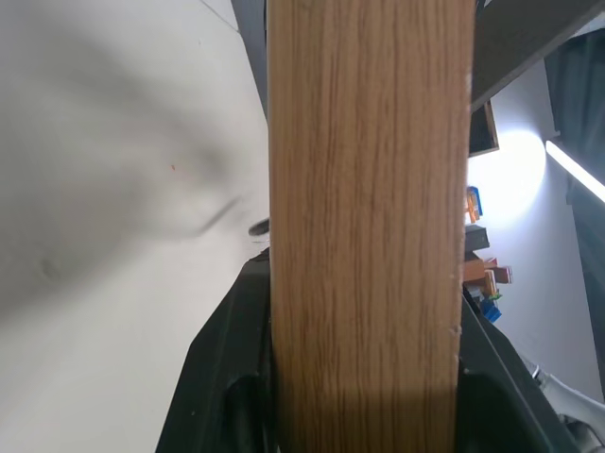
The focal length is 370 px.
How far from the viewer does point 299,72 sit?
0.06 meters

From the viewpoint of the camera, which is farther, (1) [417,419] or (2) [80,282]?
(2) [80,282]

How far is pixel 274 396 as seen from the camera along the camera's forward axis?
0.204ft

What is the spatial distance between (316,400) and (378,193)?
3.5cm

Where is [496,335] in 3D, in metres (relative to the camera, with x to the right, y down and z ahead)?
(0.035, 0.020, 0.067)

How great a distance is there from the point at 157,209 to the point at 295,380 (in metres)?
0.23

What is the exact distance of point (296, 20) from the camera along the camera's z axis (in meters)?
0.06

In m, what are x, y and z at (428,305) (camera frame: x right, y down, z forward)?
(0.020, 0.012, 0.059)

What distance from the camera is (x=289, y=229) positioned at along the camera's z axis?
61 mm

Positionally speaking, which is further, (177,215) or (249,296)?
(177,215)

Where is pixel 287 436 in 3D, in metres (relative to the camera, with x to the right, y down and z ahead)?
(-0.002, 0.035, 0.062)

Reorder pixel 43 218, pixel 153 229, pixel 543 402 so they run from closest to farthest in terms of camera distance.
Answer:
pixel 543 402
pixel 43 218
pixel 153 229

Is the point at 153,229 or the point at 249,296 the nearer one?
the point at 249,296

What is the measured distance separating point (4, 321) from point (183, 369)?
0.426ft

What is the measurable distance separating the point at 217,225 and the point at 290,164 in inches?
11.88

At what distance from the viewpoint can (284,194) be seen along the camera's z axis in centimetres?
6.1

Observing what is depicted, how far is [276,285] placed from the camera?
6.1 cm

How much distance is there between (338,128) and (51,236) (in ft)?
0.56

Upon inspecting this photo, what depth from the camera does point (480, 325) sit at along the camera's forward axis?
0.07m

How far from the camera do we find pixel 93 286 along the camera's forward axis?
191mm

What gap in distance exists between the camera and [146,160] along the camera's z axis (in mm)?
267

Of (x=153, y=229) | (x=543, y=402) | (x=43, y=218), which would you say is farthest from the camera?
(x=153, y=229)
